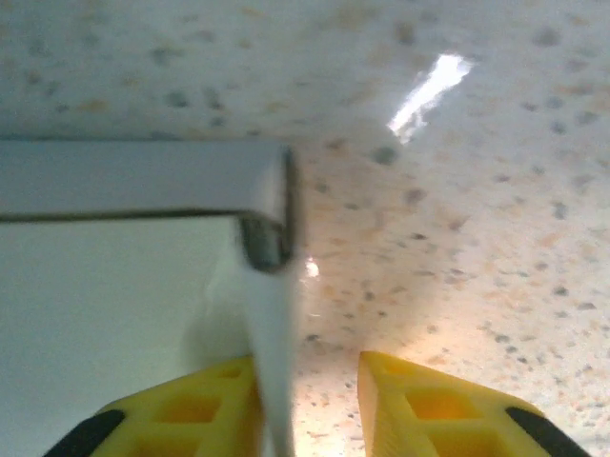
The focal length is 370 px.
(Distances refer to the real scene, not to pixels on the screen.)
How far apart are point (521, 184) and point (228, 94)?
0.05 metres

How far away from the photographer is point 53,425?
0.10 meters

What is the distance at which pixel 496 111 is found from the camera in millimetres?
60

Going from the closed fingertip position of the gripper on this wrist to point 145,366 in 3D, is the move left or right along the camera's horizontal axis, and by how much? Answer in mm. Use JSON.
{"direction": "left", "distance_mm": 38}

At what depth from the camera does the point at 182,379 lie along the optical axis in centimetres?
7.5

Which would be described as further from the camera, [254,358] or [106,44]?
[254,358]

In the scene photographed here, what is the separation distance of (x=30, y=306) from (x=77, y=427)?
0.03 meters

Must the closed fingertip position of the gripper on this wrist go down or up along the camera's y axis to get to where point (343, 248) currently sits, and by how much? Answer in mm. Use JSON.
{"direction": "up", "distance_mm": 31}

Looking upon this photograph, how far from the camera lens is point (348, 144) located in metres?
0.06

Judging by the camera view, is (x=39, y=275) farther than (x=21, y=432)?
No

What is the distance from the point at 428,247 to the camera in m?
0.07

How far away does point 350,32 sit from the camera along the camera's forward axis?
0.168 ft

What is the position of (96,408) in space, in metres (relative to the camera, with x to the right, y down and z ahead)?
(-0.053, 0.045, 0.094)

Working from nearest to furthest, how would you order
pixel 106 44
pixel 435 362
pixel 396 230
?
pixel 106 44 → pixel 396 230 → pixel 435 362

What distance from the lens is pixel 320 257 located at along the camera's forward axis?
7.4cm

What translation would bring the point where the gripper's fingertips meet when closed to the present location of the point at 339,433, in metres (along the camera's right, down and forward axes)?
(0.009, 0.028, 0.021)

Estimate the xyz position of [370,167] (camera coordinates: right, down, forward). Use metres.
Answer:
(0.011, -0.011, 0.063)

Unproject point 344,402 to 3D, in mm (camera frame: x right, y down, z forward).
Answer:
(11, 48, 104)

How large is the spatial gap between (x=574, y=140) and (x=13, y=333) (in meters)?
0.11

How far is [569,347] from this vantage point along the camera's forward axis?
0.323ft

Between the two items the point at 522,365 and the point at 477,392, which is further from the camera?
the point at 522,365

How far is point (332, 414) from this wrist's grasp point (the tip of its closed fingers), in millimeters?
24

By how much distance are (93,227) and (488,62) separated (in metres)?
0.07

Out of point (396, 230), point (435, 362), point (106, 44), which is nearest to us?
point (106, 44)

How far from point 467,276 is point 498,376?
0.04 m

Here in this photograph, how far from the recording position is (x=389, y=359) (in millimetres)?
84

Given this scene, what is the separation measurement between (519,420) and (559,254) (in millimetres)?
38
